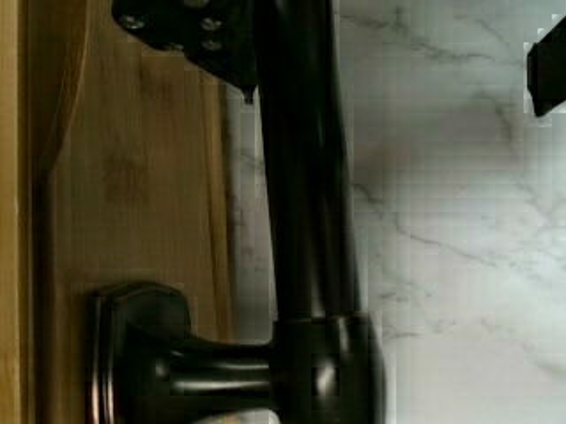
Checking: how far is the spot at x=427, y=329 from the spot at x=30, y=142 (inches)?
6.3
Is the spot at x=6, y=221 in excess of 7.2 in from the lens?
no
Point to the handle.
x=303, y=177
